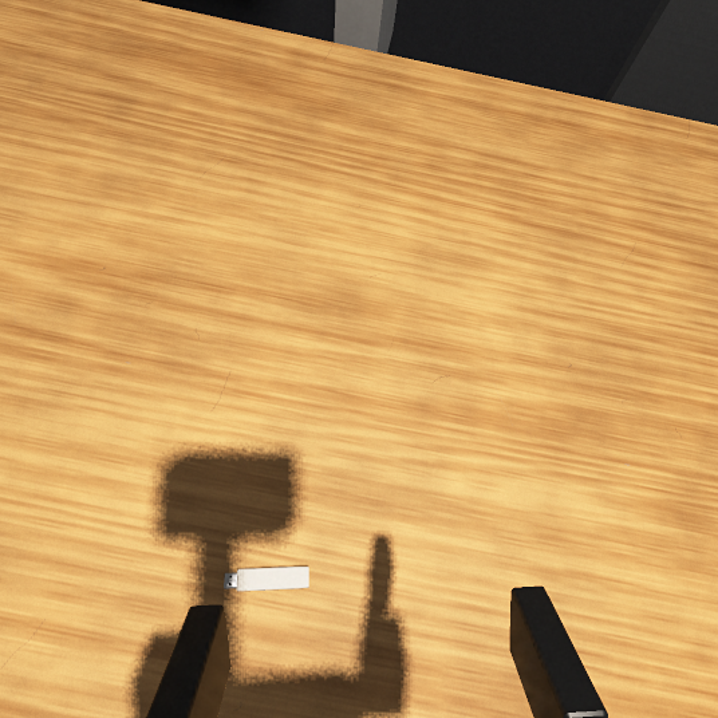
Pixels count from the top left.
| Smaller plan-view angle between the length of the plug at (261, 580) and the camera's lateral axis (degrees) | 2 |
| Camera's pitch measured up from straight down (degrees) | 24 |
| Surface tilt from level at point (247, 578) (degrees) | 0 |
